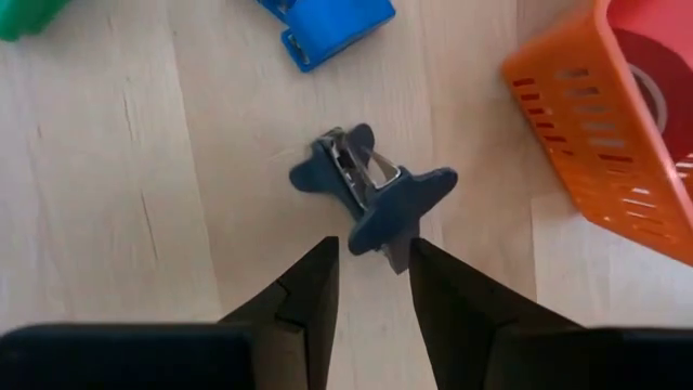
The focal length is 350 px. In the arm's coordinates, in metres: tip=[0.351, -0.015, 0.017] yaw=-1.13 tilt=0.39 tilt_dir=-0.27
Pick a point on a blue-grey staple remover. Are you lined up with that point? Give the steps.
Blue-grey staple remover: pixel (370, 186)
Where the gripper would land: (370, 248)
Error right in the picture ≈ 0.000 m
Error up in the picture ≈ 0.021 m
Picture right, in the arm's axes = (cos(yaw), sin(yaw)) = (cos(-1.13), sin(-1.13)) = (0.427, -0.904)
Picture up, in the arm's axes = (-sin(yaw), cos(yaw)) = (0.904, 0.427)
Move = error right × picture right + error up × picture up = 0.000 × (0.427, -0.904) + 0.021 × (0.904, 0.427) = (0.019, 0.009) m
New position = tip + move = (0.351, -0.015) + (0.019, 0.009) = (0.370, -0.006) m
Length of the move = √(0.019² + 0.009²) = 0.021 m
Lined up (within 0.02 m)? 0.021 ≥ 0.02, so no
